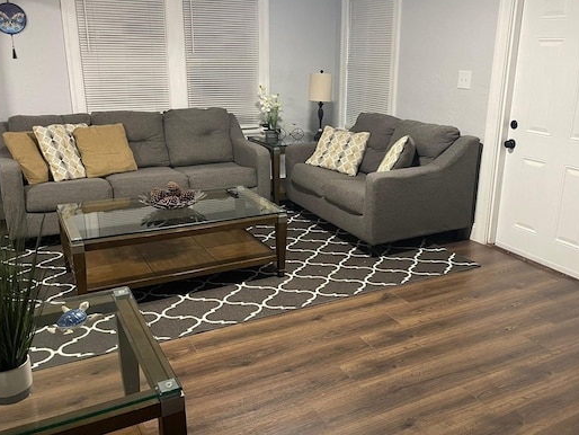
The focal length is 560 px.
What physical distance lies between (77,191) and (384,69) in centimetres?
289

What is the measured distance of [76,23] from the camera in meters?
4.74

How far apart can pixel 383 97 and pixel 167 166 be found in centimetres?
209

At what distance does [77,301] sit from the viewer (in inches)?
87.4

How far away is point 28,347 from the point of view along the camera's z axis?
174 centimetres

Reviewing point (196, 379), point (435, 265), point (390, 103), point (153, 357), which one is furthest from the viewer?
point (390, 103)

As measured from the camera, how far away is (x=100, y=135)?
4505mm

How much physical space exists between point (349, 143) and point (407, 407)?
8.90 feet

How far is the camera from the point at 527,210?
13.1ft

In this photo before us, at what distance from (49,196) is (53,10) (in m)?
1.68

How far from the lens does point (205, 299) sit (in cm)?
337

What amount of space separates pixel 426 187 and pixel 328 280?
104 centimetres

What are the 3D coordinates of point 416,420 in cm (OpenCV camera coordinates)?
(52, 83, 227)

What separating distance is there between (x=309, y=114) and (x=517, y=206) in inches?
101

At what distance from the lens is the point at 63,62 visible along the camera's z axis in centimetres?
477

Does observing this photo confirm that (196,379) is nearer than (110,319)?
No

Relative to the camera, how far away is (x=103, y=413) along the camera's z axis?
60.8 inches

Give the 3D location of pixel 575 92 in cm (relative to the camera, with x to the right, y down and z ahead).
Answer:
(184, -80, 350)

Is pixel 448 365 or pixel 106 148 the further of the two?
pixel 106 148

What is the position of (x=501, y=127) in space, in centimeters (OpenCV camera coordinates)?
(156, -66, 402)

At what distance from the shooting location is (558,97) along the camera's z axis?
3.62 m

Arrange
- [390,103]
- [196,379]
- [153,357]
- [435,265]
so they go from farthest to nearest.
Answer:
[390,103], [435,265], [196,379], [153,357]

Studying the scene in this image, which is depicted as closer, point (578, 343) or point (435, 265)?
point (578, 343)
